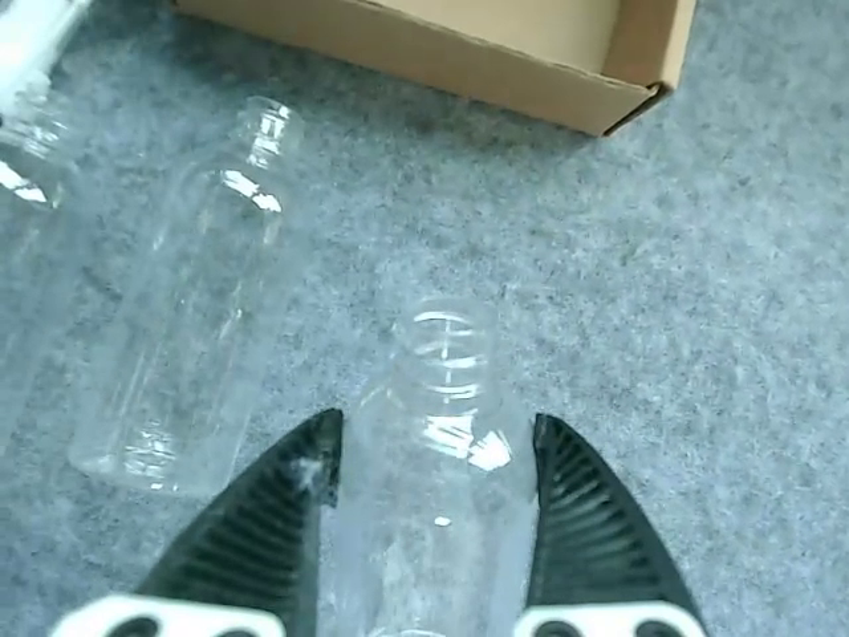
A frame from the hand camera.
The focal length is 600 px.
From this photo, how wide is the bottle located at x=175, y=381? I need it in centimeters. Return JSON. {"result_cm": 4.3}
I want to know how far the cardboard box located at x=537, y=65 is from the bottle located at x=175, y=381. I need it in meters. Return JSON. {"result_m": 0.145}
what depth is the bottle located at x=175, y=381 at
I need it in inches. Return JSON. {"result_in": 7.4}
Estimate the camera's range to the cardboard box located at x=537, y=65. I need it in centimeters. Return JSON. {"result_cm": 17.3}
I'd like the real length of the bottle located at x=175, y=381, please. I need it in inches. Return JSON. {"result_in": 5.1}
